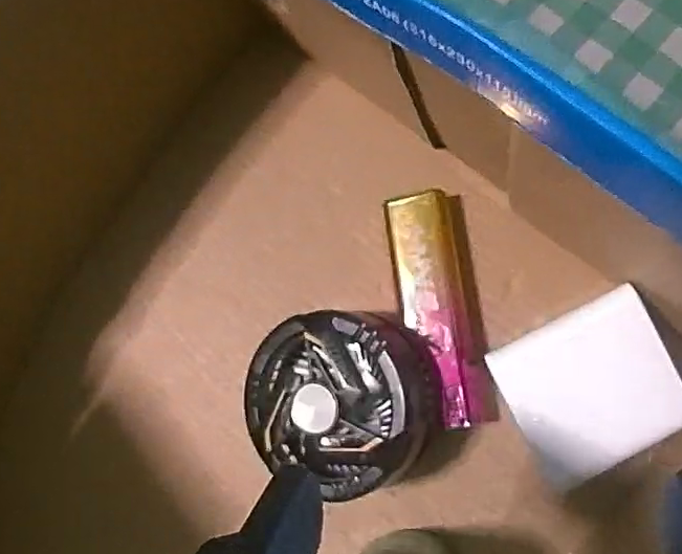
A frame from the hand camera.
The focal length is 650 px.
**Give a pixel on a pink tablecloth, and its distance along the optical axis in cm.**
No pink tablecloth in view

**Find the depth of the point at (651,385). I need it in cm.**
16.8 cm

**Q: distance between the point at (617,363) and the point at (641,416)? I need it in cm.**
1.7 cm

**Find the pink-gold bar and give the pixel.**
(436,310)

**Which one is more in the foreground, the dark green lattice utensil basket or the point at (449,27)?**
Dark green lattice utensil basket not found

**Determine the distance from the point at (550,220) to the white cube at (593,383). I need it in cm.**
5.0 cm

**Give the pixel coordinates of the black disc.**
(334,404)

